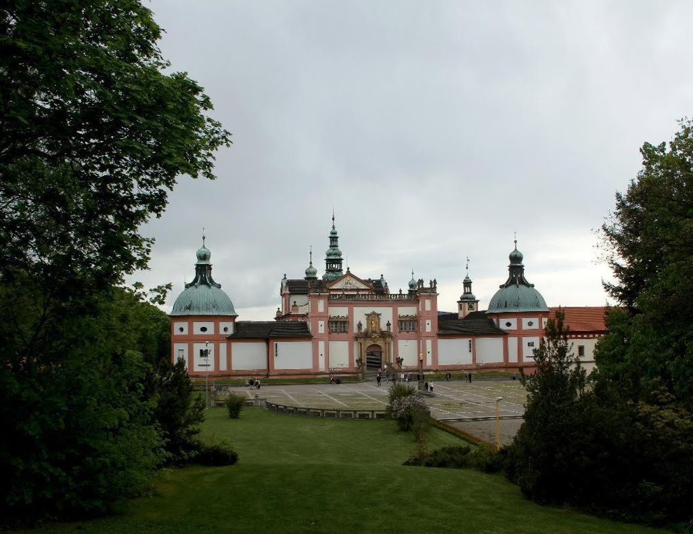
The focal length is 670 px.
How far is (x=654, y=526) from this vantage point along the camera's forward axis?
13.5m

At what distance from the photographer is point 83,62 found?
10141 millimetres

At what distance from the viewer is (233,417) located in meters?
34.6

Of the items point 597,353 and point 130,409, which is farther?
point 597,353

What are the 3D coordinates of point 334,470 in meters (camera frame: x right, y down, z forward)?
(-0.31, 5.28, 17.38)

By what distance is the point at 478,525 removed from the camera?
12.7 metres

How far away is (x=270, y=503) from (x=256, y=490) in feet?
3.99

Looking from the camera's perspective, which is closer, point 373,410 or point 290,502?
point 290,502

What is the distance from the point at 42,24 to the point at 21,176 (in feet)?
10.5

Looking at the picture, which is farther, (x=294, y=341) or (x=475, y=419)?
(x=294, y=341)

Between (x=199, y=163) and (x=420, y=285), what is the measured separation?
5763 cm

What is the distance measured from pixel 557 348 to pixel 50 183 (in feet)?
37.5

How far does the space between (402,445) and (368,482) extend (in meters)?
10.7

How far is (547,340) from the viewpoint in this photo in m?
16.1

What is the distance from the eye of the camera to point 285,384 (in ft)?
199

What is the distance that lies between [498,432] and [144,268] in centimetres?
1494

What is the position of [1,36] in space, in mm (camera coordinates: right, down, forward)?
(-4809, -3218, 9320)

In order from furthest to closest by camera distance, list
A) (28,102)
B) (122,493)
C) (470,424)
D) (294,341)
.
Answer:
(294,341), (470,424), (122,493), (28,102)

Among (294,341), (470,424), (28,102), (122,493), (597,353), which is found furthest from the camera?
(294,341)

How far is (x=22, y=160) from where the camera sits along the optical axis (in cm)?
1222

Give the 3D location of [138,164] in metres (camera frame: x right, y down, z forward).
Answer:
(-3.66, -1.81, 11.77)

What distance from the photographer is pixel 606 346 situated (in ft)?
84.4

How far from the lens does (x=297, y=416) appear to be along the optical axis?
35.6 metres
